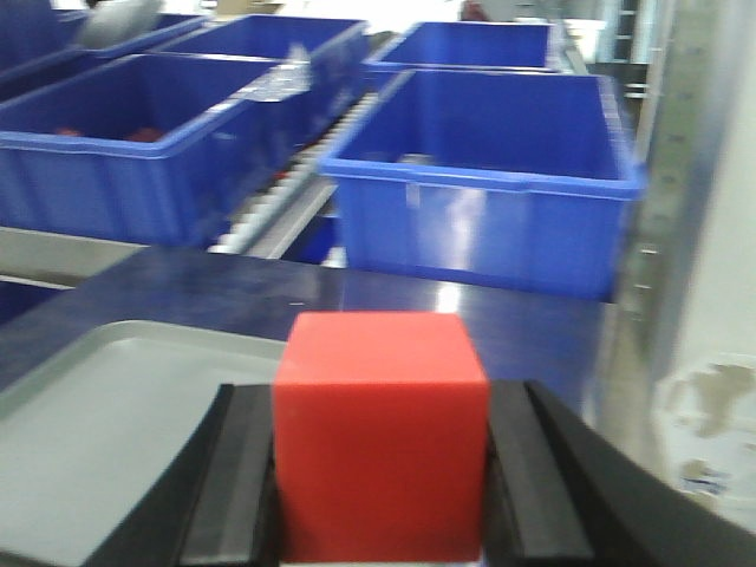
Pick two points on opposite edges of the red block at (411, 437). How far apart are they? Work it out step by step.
Actual size ≈ 3.4 cm
Edges: (274, 437), (488, 437)
Size in pixels = 488 − 274 = 214 px
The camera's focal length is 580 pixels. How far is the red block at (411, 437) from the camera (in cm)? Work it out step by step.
Depth = focal length × actual size ÷ size in pixels = 580 × 3.4 ÷ 214 = 9.2 cm
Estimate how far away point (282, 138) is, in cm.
103.8
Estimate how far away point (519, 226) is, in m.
0.647
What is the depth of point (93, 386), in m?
0.485
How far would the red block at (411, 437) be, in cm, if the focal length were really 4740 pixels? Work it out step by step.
Depth = focal length × actual size ÷ size in pixels = 4740 × 3.4 ÷ 214 = 75.3 cm
